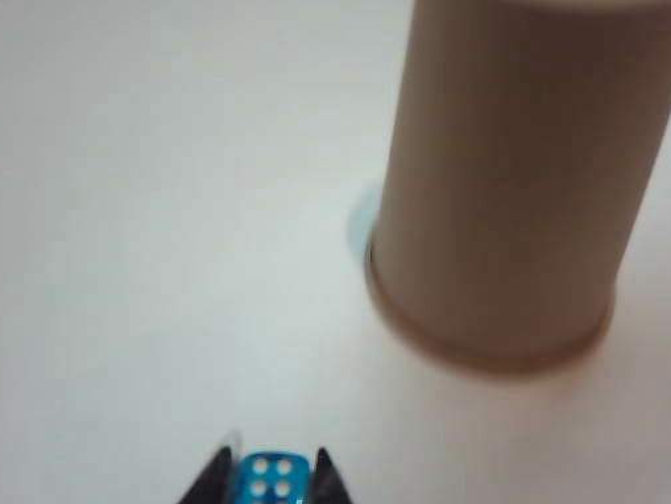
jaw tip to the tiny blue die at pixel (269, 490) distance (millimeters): 3
